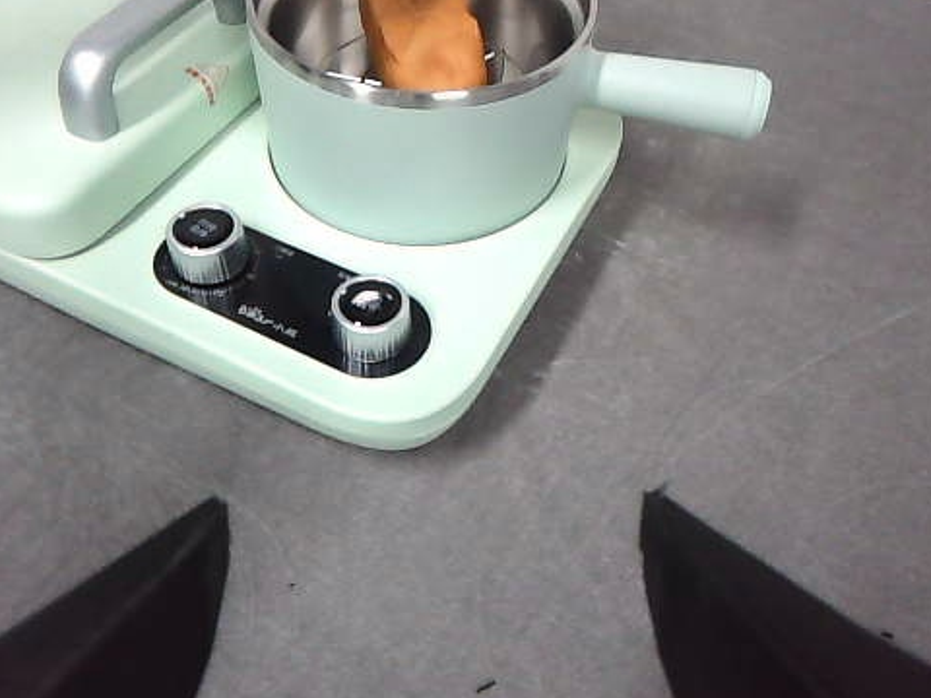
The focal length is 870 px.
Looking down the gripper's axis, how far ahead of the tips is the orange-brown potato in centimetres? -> about 30.2 centimeters
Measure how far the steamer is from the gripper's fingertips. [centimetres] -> about 25.5 centimeters
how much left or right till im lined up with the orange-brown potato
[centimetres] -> left: 0.5 centimeters
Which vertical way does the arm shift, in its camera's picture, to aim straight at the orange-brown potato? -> up
